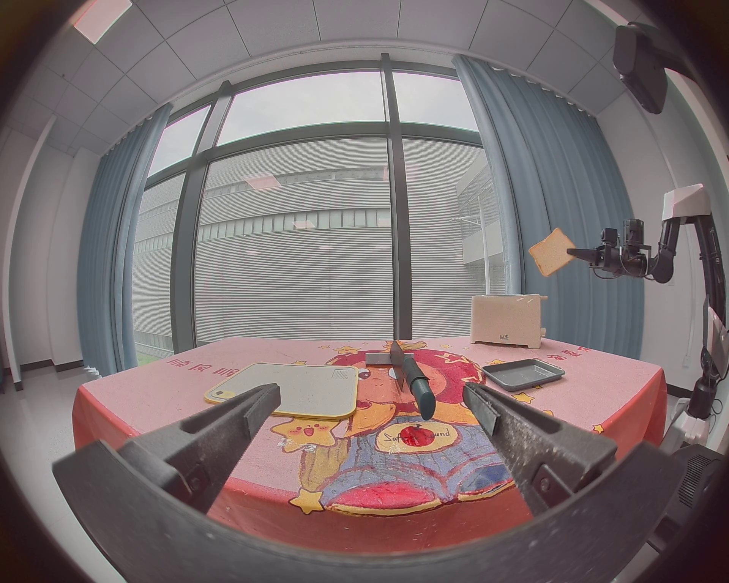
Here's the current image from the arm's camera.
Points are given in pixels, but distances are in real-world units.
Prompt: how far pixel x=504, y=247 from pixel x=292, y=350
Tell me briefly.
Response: Pixel x=504, y=247 and pixel x=292, y=350 sit about 43.1 inches from each other.

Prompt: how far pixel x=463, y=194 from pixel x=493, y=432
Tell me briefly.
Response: Pixel x=463, y=194 and pixel x=493, y=432 sit about 52.7 inches from each other.

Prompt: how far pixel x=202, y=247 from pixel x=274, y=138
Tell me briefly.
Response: Pixel x=202, y=247 and pixel x=274, y=138 sit about 36.2 inches from each other.

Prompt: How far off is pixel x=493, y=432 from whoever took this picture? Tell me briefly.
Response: Pixel x=493, y=432 is at a depth of 2.5 inches.

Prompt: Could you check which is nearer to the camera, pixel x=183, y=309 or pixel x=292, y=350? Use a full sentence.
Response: Checking pixel x=183, y=309 against pixel x=292, y=350, the one with less depth is pixel x=292, y=350.

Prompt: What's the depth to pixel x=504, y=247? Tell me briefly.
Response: The picture puts pixel x=504, y=247 at a depth of 35.5 inches.

